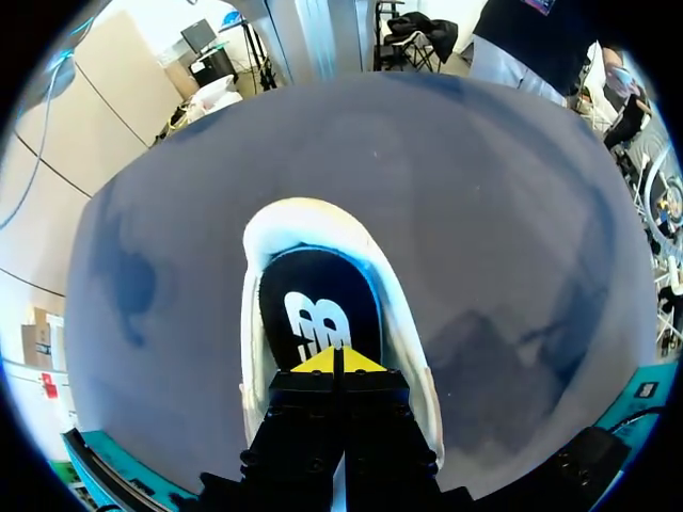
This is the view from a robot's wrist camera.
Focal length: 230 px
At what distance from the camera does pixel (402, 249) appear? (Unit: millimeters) 195 mm
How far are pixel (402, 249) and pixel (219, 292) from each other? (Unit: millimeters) 183 mm
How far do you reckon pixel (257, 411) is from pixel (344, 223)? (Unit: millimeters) 97 mm
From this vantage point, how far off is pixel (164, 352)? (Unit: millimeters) 191 mm
